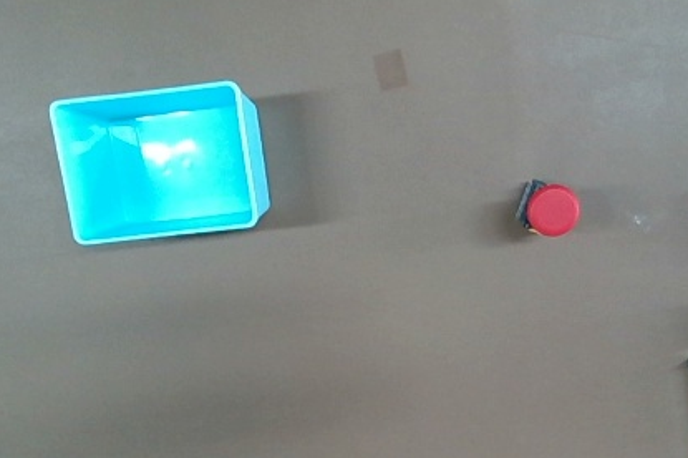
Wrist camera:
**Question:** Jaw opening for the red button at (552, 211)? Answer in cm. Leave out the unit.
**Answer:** 4.0

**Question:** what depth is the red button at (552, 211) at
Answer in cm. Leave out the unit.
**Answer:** 48.0

